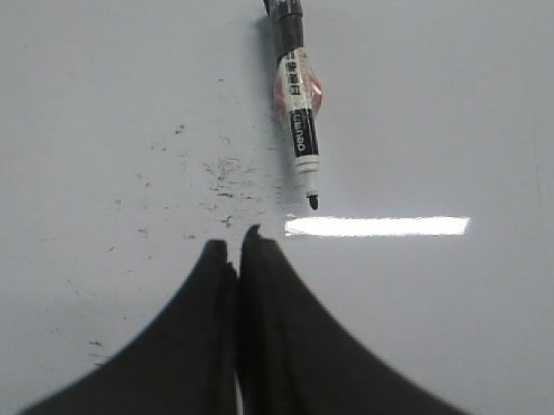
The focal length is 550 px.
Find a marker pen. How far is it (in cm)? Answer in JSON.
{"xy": [299, 94], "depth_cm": 32.4}
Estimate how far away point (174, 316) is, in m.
0.088
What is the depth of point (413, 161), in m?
0.340
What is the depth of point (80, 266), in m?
0.330
